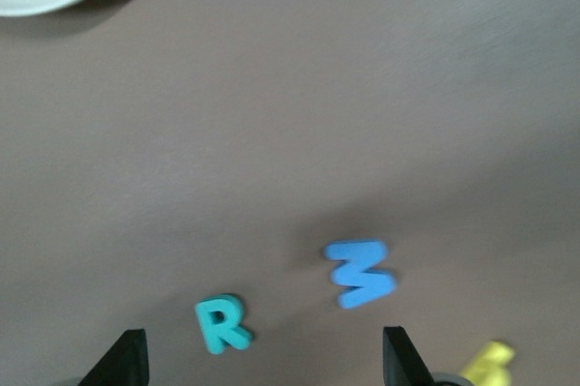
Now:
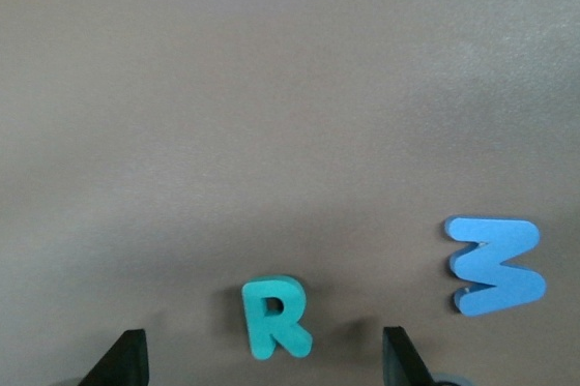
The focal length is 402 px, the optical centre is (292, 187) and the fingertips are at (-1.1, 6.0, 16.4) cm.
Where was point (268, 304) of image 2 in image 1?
[214, 316]
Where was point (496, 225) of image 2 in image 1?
[356, 246]
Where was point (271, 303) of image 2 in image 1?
[216, 315]
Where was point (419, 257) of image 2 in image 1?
[312, 272]
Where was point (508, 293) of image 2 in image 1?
[371, 290]
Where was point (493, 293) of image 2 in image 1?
[362, 292]
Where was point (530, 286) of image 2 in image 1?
[384, 284]
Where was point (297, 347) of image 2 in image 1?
[239, 343]
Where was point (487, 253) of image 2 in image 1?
[353, 266]
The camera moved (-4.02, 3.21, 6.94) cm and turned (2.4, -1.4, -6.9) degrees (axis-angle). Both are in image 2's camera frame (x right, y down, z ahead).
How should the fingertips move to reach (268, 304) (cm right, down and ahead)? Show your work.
In image 1: (214, 316)
Lens distortion: small
Without the rotation = (214, 316) rotated by (-2.4, 1.4, 6.9) degrees = (207, 324)
Parallax in x = 207 - 268 = -61 px
Pixels from centre = 207 - 292 = -85 px
Depth = (focal length × move right - pixels from centre × move ahead) / parallax = (402 × (-4.02) - (-85) × 6.94) / (-61) = (-1616.04 - (-589.9)) / (-61) = -1026.14 / (-61) = 16.8 cm
Right of the camera = (x - centre x) × depth / focal length = (268 - 292) × 16.8 / 402 = -1.0 cm
Down from the camera = (y - centre y) × depth / focal length = (304 - 187) × 16.8 / 402 = 4.9 cm
Offset = (right, down, depth) - fingertips = (-1.0, 4.9, 16.8) - (-1.1, 6.0, 16.4) = (0.1, -1.1, 0.4) cm
Between the fingers? maybe
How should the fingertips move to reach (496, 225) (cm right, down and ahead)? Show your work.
In image 1: (356, 246)
Lens distortion: small
Without the rotation = (356, 246) rotated by (-2.4, 1.4, 6.9) degrees = (358, 272)
Parallax in x = 358 - 496 = -138 px
Pixels from centre = 358 - 292 = 66 px
Depth = (focal length × move right - pixels from centre × move ahead) / parallax = (402 × (-4.02) - 66 × 6.94) / (-138) = (-1616.04 - 458.04) / (-138) = -2074.08 / (-138) = 15.0 cm
Right of the camera = (x - centre x) × depth / focal length = (496 - 292) × 15.0 / 402 = 7.6 cm
Down from the camera = (y - centre y) × depth / focal length = (225 - 187) × 15.0 / 402 = 1.4 cm
Offset = (right, down, depth) - fingertips = (7.6, 1.4, 15.0) - (-1.1, 6.0, 16.4) = (8.7, -4.6, -1.4) cm
Between the fingers? no
